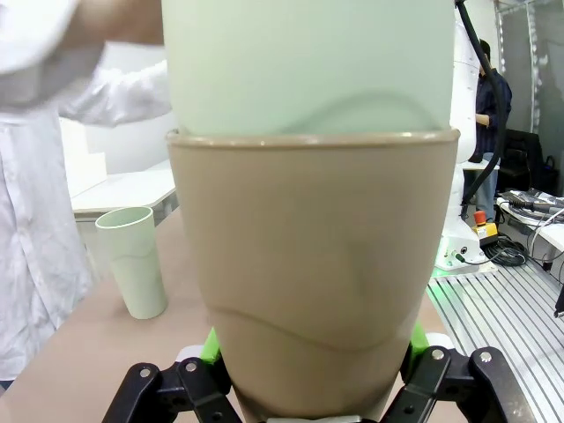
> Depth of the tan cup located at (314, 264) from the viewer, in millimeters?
roughly 66 mm
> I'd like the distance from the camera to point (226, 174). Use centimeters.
roughly 6.1 cm
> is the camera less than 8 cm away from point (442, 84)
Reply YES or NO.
YES
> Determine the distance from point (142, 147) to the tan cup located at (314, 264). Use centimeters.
roughly 264.2 cm
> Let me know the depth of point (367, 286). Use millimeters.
roughly 70 mm
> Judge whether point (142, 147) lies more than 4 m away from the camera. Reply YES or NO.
NO
